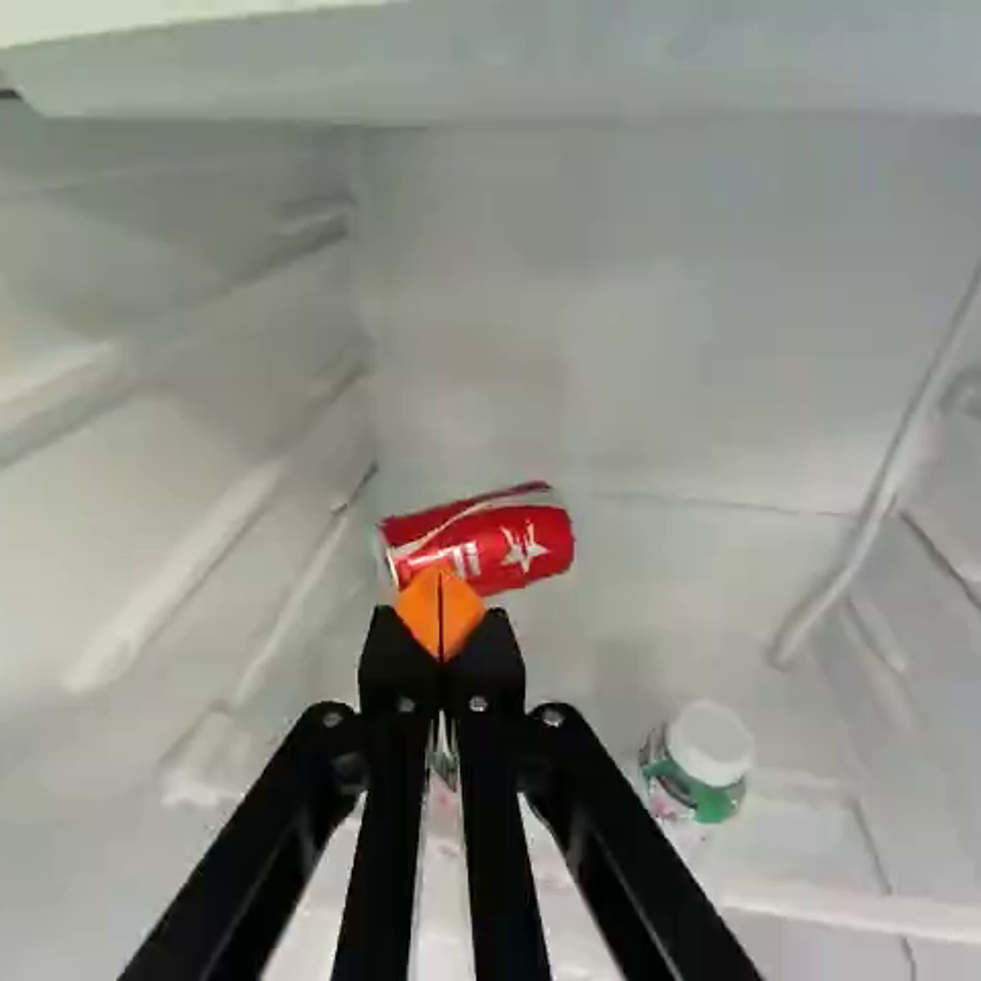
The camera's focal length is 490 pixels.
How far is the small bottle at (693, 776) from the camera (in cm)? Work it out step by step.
True span ≈ 6.1 cm
Edge pixels: (689, 819), (701, 699)
Span in the image = sqrt((701 - 689)^2 + (819 - 699)^2) = 121 px
Distance = focal length * true span / span in the image = 490 * 6.1 / 121 = 24.7 cm
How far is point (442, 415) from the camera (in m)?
0.379
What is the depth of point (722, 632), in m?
0.434
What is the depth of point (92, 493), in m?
0.157
